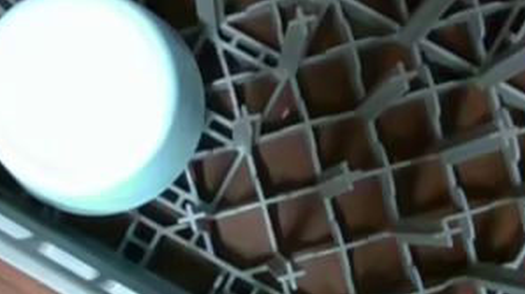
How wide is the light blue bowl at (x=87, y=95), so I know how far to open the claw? 11.1 centimetres
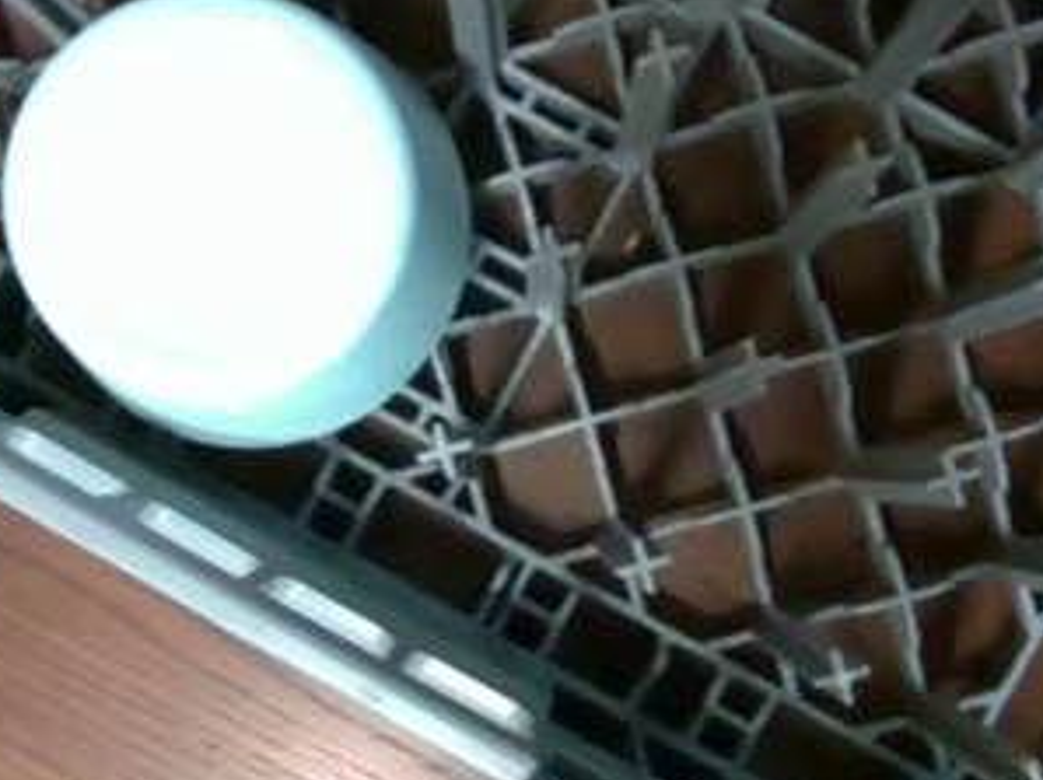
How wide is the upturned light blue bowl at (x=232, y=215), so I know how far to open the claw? 11.1 centimetres
